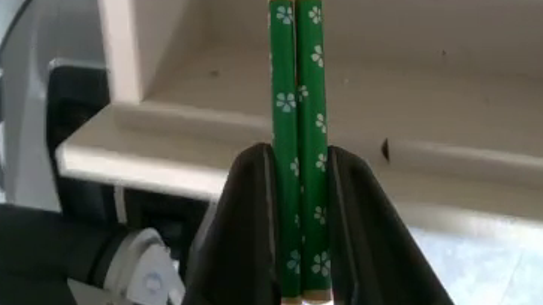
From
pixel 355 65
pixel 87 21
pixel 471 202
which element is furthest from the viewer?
pixel 87 21

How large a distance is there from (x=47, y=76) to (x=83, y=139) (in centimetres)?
39.9

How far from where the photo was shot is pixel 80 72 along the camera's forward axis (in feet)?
1.97

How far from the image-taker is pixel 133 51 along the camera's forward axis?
0.903 ft

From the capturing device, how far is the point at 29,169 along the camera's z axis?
710mm

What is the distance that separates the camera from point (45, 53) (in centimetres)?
60.0

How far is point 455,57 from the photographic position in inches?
14.52

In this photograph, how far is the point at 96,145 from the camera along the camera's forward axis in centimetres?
26.8

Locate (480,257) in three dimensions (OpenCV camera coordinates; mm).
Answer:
(373, 189, 869)

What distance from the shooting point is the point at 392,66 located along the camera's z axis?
365 millimetres

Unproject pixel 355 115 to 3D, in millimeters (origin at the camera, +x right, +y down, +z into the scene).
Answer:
(49, -21, 291)

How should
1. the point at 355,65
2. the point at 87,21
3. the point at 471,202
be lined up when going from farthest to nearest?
the point at 87,21 → the point at 355,65 → the point at 471,202

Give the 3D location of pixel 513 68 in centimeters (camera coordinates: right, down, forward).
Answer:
(17.7, -6.2, 36.3)

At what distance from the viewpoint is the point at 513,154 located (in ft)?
0.85

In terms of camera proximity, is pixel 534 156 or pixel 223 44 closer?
pixel 534 156

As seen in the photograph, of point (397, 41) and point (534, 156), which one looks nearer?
point (534, 156)

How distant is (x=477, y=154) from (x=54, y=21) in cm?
50.8

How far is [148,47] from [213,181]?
9.4 centimetres

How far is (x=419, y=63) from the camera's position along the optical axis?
1.216 feet

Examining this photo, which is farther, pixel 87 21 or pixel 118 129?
pixel 87 21

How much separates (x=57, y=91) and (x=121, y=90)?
39.4 cm

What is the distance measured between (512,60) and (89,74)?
467 mm

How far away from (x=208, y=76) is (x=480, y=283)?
30.62 inches
